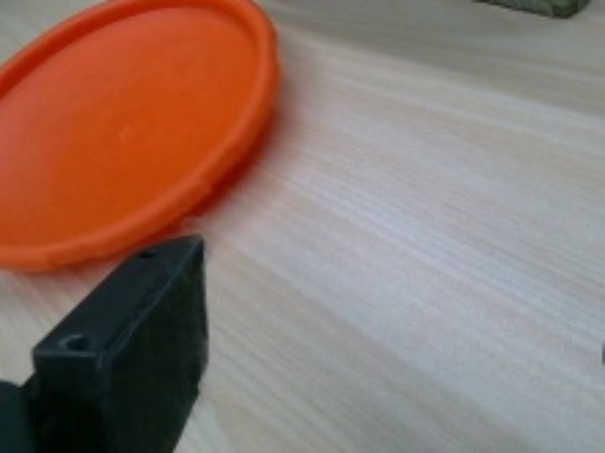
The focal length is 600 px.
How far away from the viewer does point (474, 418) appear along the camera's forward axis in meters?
0.14

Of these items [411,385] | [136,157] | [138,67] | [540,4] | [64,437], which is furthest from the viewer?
[138,67]

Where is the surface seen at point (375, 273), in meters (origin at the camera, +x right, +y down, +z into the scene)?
(0.022, 0.014, 0.175)

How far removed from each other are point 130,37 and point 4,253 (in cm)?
12.9

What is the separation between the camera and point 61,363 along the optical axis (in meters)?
0.07

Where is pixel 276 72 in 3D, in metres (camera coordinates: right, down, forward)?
(-0.009, -0.059, 0.230)

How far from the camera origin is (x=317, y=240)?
19.0 centimetres

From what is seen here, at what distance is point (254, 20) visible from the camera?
9.71 inches

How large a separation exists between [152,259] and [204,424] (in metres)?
0.09

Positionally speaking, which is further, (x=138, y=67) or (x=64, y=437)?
(x=138, y=67)

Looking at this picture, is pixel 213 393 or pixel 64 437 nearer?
pixel 64 437

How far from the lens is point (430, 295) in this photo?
164 mm

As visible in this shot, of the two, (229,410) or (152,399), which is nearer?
(152,399)

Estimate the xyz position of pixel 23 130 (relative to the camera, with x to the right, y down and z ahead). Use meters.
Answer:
(-0.122, -0.042, 0.272)

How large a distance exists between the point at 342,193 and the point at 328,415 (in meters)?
0.08

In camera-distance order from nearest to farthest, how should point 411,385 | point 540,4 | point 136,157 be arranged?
point 411,385
point 540,4
point 136,157

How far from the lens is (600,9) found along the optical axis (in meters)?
0.21

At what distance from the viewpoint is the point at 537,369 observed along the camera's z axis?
5.52 inches

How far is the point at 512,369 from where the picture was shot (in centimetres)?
14.3

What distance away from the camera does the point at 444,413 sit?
14.2cm

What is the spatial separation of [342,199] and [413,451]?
8.6 cm

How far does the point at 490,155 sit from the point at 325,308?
0.07 metres

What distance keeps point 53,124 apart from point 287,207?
0.424 ft
